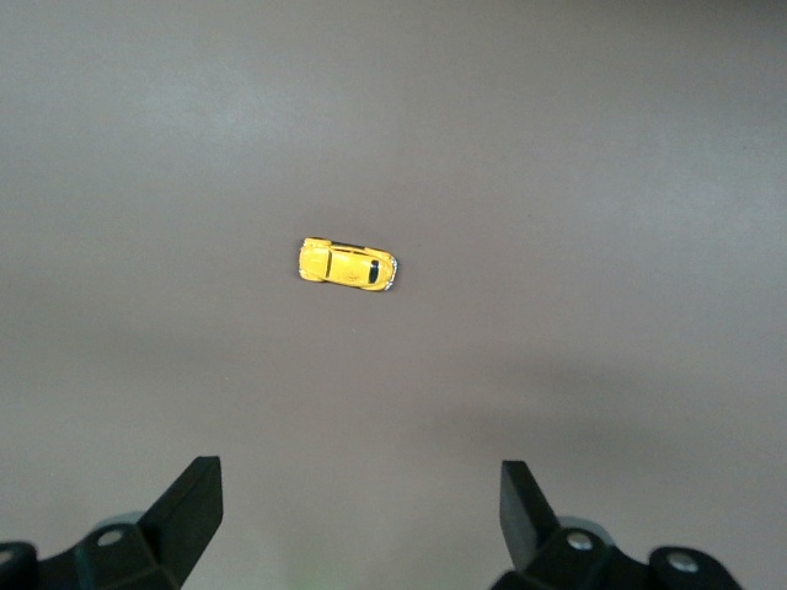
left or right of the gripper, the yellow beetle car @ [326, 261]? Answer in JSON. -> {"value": "left"}
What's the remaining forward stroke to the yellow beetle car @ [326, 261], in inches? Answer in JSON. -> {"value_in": 14.3}
